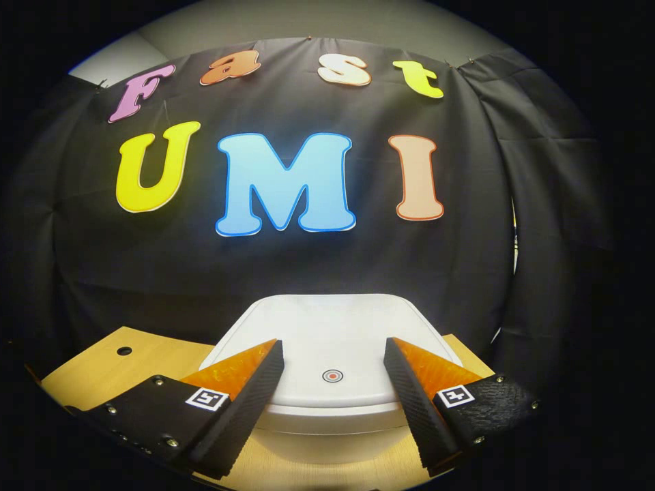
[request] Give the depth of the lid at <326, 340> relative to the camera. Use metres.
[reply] Its depth is about 0.181 metres.
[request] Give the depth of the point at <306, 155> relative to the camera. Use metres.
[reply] Its depth is about 0.496 metres.
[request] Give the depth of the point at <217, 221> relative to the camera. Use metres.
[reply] Its depth is about 0.476 metres.
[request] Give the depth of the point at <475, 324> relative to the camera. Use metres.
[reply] Its depth is about 0.632 metres.
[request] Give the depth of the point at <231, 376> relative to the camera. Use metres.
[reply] Its depth is about 0.089 metres.
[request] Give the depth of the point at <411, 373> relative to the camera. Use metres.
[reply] Its depth is about 0.093 metres.
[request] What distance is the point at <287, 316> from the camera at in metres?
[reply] The camera is 0.227 metres from the point at <287, 316>.
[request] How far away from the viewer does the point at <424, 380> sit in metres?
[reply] 0.084 metres.
